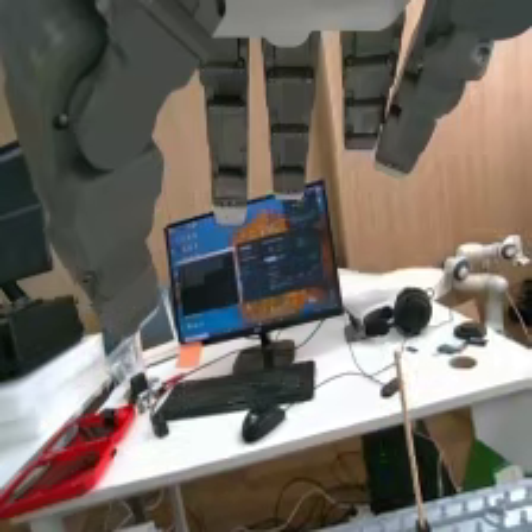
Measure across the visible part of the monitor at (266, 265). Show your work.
Actual size: about 54.2 cm
Edge pixels: (171, 280), (333, 255)
Size in pixels = sqrt((333 - 171)^2 + (280 - 255)^2) = 164 px
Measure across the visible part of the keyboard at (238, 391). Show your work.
Actual size: about 43.9 cm
Edge pixels: (161, 404), (311, 380)
Size in pixels = sqrt((311 - 161)^2 + (404 - 380)^2) = 152 px
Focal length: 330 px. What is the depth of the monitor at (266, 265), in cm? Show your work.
Depth = focal length * actual size / size in pixels = 330 * 54.2 / 164 = 109.1 cm
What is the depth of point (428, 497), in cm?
87.9
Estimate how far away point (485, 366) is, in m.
0.74
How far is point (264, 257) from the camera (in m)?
1.05
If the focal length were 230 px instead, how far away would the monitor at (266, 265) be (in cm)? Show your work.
Depth = focal length * actual size / size in pixels = 230 * 54.2 / 164 = 76.0 cm
